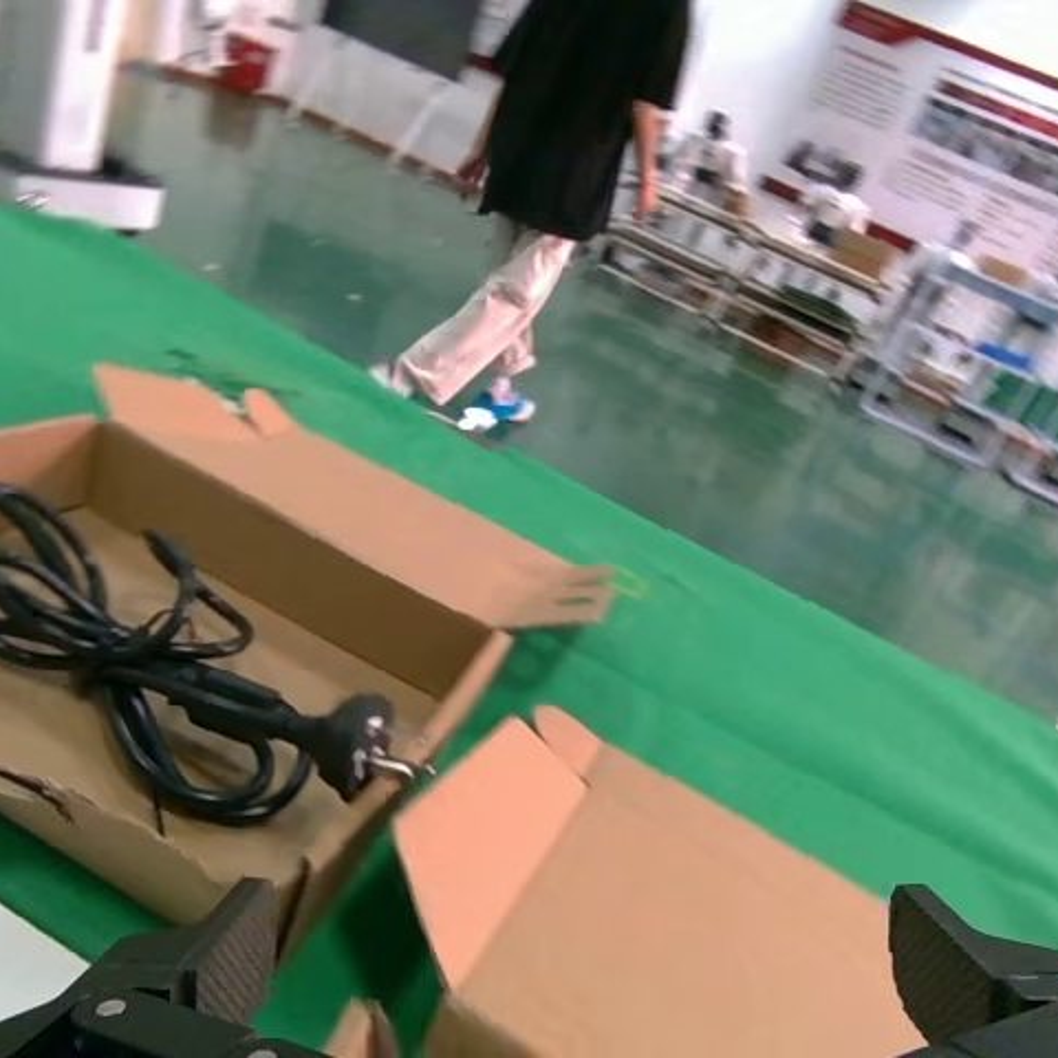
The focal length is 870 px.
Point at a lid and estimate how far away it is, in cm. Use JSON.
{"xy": [441, 549], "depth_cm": 52.3}
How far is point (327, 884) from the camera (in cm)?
27.4
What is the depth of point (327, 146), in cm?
655.7
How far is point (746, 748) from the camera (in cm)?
50.6
